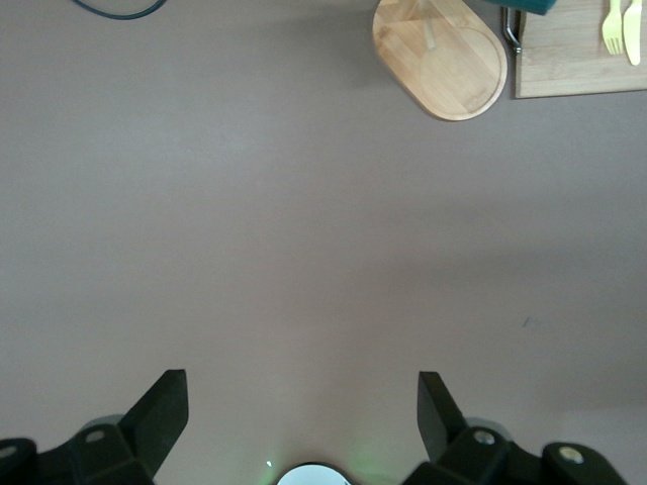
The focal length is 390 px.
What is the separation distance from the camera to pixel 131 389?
0.691 metres

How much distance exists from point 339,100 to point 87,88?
38.1 cm

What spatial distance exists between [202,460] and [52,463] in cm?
72.2

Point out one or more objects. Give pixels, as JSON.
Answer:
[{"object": "cup", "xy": [526, 5]}]

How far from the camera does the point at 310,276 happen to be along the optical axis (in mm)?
644

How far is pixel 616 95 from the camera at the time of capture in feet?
1.904

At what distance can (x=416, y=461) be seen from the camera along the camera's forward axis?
0.713 meters

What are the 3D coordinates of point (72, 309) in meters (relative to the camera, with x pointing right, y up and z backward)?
(-0.433, -0.107, -0.661)

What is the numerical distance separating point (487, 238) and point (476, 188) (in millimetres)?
84

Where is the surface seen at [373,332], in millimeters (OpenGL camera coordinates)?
(79, -145, -662)

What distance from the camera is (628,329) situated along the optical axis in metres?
0.655

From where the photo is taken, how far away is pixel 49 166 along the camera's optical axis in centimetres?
61.2

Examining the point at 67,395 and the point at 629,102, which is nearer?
the point at 629,102

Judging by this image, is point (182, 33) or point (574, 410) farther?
point (574, 410)

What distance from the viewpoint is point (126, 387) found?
0.690 meters

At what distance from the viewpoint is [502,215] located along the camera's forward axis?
0.619 metres

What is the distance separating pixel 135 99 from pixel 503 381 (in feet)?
2.488

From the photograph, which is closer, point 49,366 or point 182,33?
point 182,33
